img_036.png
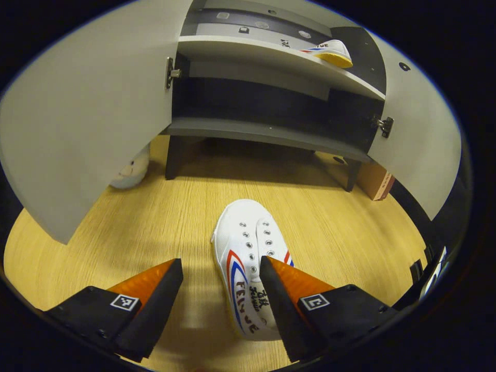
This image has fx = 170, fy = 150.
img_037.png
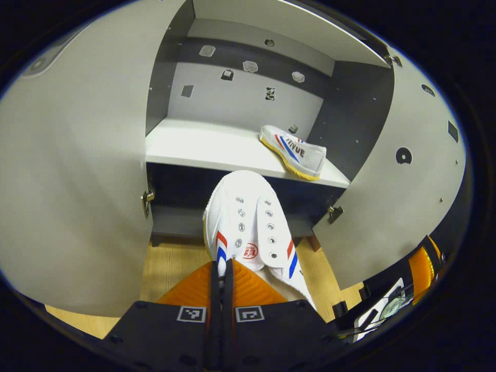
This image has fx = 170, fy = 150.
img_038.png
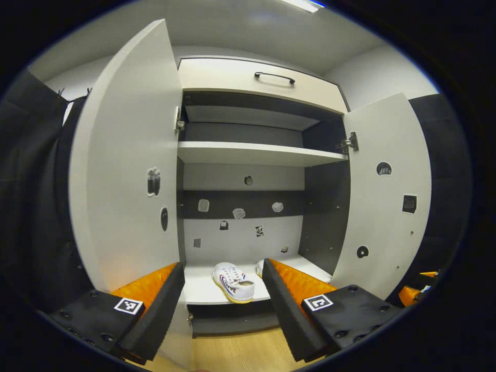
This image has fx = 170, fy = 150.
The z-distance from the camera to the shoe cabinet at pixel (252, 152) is 41.4 cm.
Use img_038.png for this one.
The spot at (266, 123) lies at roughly 61.4 cm from the camera.
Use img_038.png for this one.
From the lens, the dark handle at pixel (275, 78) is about 37.5 cm away.
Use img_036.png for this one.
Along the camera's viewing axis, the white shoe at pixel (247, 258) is 19.1 cm out.
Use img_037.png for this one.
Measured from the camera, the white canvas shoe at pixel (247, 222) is 17.3 cm away.
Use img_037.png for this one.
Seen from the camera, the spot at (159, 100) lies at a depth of 28.3 cm.
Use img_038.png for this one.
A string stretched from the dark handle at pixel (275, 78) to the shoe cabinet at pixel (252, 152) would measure 26.9 cm.
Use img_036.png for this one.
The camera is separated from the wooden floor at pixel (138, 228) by 22.5 cm.
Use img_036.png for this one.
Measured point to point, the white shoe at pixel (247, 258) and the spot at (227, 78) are 52.0 cm apart.
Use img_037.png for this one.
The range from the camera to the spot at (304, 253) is 49.8 cm.
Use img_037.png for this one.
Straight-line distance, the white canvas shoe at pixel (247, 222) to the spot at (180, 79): 46.8 cm.
